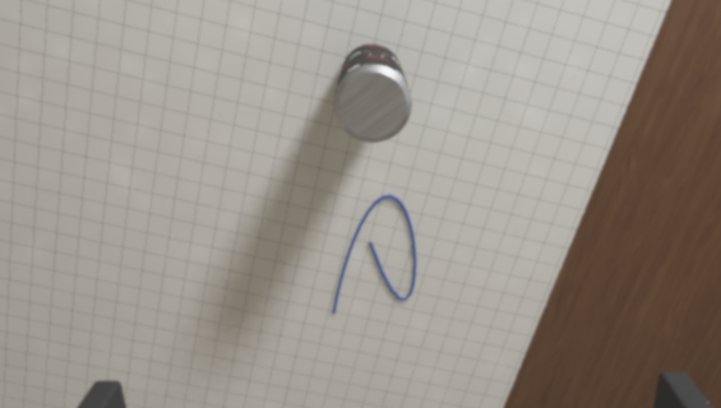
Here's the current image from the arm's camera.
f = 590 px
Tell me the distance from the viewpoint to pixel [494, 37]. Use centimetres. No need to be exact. 51 cm
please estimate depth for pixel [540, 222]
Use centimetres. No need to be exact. 57 cm
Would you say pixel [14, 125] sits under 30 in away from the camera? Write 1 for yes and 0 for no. 1
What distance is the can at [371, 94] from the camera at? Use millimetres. 391 mm
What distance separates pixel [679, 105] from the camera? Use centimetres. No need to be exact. 115 cm
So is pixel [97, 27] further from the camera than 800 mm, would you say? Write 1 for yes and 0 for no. 0
